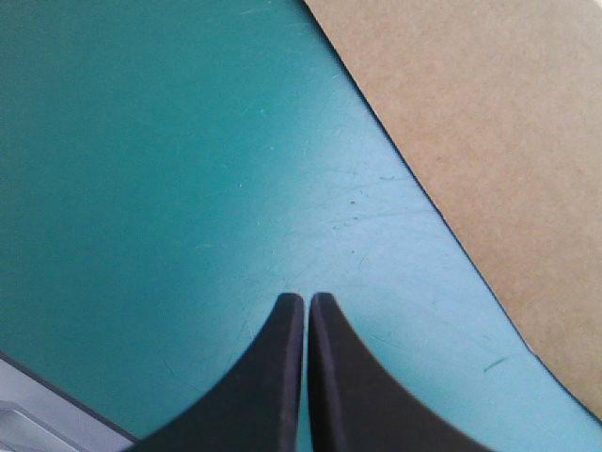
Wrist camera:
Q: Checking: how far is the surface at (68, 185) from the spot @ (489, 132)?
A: 21.2 cm
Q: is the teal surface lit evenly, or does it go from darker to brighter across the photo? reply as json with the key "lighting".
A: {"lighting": "goes from darker to brighter"}
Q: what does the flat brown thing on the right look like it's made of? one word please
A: cardboard
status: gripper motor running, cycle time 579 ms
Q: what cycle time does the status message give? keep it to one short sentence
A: the cycle time is 579 ms.
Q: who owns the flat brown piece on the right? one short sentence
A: i can't tell who owns it from the photo.
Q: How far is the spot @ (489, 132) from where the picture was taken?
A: 22.1 cm
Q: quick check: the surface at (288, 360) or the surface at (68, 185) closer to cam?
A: The surface at (288, 360)
